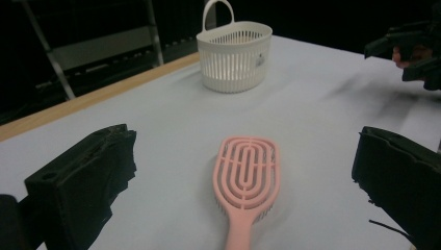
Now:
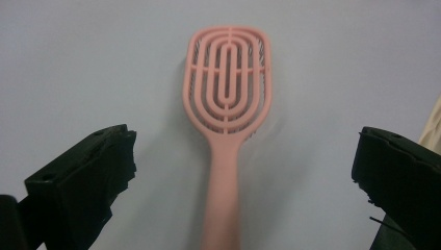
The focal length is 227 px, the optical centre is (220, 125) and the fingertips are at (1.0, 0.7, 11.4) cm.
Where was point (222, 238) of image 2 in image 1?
out of view
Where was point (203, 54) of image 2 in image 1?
[230, 152]
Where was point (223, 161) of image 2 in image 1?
[239, 230]
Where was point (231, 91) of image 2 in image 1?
[249, 177]
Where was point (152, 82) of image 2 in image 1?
[187, 169]
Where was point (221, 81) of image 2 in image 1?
[241, 170]
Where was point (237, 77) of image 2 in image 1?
[254, 169]
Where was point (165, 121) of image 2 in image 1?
[193, 199]
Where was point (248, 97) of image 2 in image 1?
[261, 183]
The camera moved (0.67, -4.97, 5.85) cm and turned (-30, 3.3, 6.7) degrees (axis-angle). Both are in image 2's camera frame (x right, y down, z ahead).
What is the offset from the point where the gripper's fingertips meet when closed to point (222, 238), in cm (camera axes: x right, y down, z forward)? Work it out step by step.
Same point in image 1: out of view, so can't triangulate
Depth by eye ≈ 14.7 cm
Right of the camera = (x - centre x) · depth / focal length = (222 - 220) · 14.7 / 227 = 0.1 cm
Down from the camera = (y - centre y) · depth / focal length = (238 - 125) · 14.7 / 227 = 7.3 cm
From the fingertips = (right, down, depth) - fingertips = (0.1, 7.3, 14.7) - (1.0, 0.7, 11.4) = (-0.9, 6.6, 3.3) cm
If I closed now, would that point be between the fingertips? no
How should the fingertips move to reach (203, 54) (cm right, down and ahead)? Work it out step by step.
Same point in image 1: (230, 152)
Lens distortion: small
With the camera's turn undone = (230, 152) rotated by (30, -3.3, -6.7) degrees = (213, 27)
Disparity in y = 27 - 54 = -27 px
Pixels from centre = 27 - 125 = -98 px
Depth = (focal length · move down - pixels from centre · move ahead) / disparity = (227 · (-4.97) - (-98) · 5.85) / (-27) = (-1128.19 - (-573.3)) / (-27) = -554.89 / (-27) = 20.6 cm
Right of the camera = (x - centre x) · depth / focal length = (203 - 220) · 20.6 / 227 = -1.5 cm
Down from the camera = (y - centre y) · depth / focal length = (54 - 125) · 20.6 / 227 = -6.4 cm
From the fingertips = (right, down, depth) - fingertips = (-1.5, -6.4, 20.6) - (1.0, 0.7, 11.4) = (-2.5, -7.1, 9.2) cm
If I closed now, would that point be between the fingertips? no
